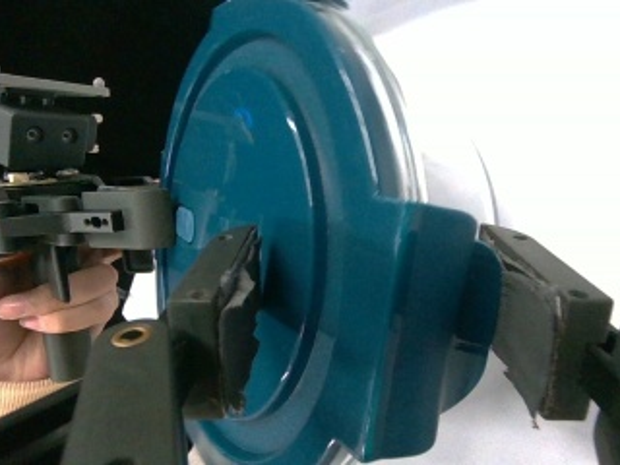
1. distance camera the lid seen at (281, 194)
A. 9.2 centimetres B. 19.9 centimetres
A
2. Hey, which is nearer the camera, pixel (527, 171) or pixel (12, 316)?
A. pixel (12, 316) B. pixel (527, 171)
B
3. Need depth of pixel (367, 231) from the camera.
A. 4.3 centimetres B. 7.1 centimetres
B
4. Determine whether pixel (564, 392) or pixel (504, 132) is closer to the camera.
A. pixel (564, 392) B. pixel (504, 132)
A
5. does pixel (326, 117) sit further than 20 centimetres away from the lens
A. Yes B. No
B
